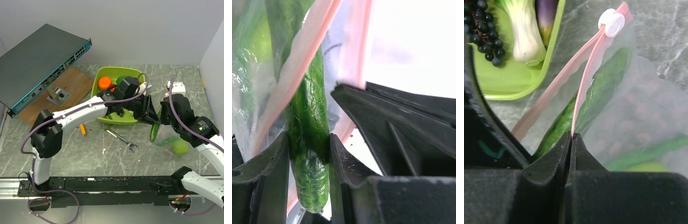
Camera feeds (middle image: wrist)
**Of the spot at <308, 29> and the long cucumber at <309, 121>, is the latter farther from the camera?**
Yes

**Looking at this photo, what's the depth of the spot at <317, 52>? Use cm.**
Close to 10.9 cm.

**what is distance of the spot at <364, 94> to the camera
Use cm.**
That's 11.3 cm.

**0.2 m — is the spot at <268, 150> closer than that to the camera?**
Yes

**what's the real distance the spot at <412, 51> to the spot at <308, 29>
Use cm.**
Best guess: 45.6 cm.

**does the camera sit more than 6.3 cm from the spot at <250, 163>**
Yes

